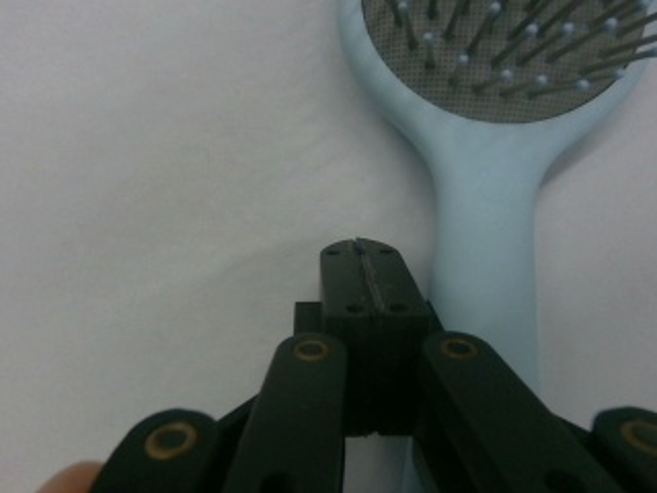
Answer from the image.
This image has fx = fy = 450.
1. Compared with the hairbrush handle at [485, 216], is the surface at [323, 165] farther from the camera?
Yes.
2. camera to the surface at [311, 169] distance pls
I need it in inches.
It's 4.4 in away.
3. I want the one farther from the camera, the surface at [134, 70] or the surface at [504, 68].
Probably the surface at [134, 70].
4. camera to the surface at [551, 243] distance pls
I need it in inches.
The depth is 4.2 in.
5. Can you tell how far the surface at [191, 356] is from the camera, in inches?
Roughly 4.2 in.
6. How far into the scene is the surface at [235, 177], counting from the camera, in inches?
About 4.4 in from the camera.
